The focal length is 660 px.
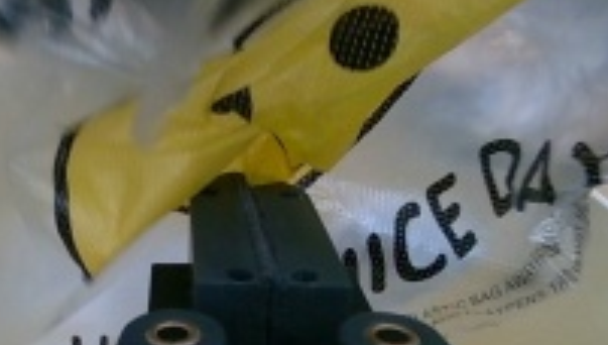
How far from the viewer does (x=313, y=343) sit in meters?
0.08

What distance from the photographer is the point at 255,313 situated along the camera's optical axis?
0.08 meters

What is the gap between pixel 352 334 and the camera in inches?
2.79

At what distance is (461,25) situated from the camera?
0.310 ft

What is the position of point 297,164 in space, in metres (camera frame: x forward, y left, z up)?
(0.114, 0.002, 0.001)

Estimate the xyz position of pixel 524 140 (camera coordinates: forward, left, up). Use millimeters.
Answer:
(122, -37, 5)

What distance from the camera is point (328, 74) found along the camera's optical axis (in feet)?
0.31

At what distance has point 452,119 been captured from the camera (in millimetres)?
119

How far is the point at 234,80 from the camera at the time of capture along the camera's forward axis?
0.301 ft

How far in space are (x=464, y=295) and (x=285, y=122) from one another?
0.214 feet

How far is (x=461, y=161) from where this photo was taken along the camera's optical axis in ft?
0.41

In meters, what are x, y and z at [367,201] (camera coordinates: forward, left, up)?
(0.126, -0.011, -0.005)

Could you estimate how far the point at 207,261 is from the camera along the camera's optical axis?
0.08 metres
